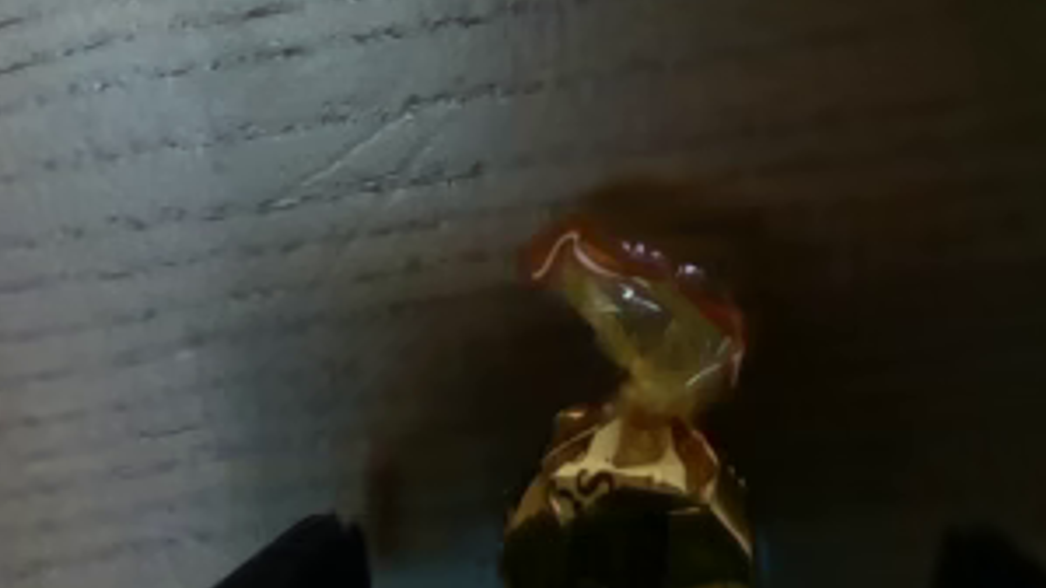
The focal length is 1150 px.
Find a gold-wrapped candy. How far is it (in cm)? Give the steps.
Pixel: (627, 551)
Endpoints: (516, 507), (743, 507)
Apparent size = 743 - 516 = 227 px
Actual size ≈ 1.8 cm
Distance from the camera = focal length × actual size / apparent size = 1150 × 1.8 / 227 = 9.1 cm
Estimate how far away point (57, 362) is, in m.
0.099
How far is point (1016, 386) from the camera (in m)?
0.104
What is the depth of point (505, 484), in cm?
10.4
